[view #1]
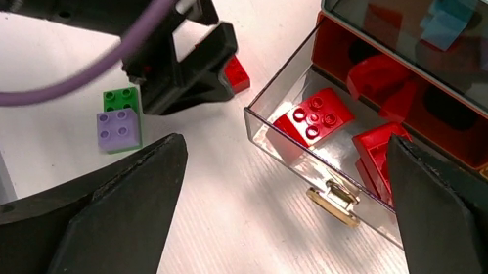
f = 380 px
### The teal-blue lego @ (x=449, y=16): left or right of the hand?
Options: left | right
right

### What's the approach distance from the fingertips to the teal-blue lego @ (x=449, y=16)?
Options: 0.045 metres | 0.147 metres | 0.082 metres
0.082 metres

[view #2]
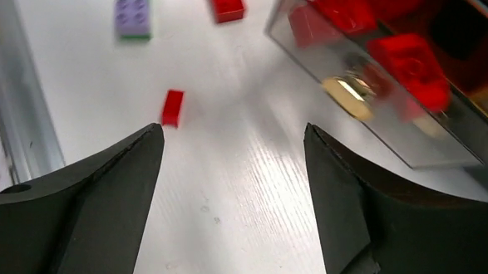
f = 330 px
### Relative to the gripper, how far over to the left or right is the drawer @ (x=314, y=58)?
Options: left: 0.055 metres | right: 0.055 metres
right: 0.055 metres

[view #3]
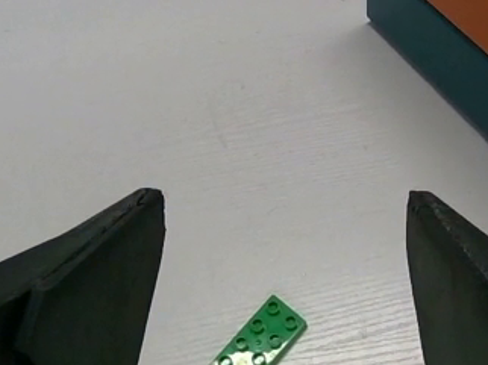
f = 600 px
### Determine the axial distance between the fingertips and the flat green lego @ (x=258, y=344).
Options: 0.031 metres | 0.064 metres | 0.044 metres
0.064 metres

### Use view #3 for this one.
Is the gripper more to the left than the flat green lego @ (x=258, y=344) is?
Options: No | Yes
No

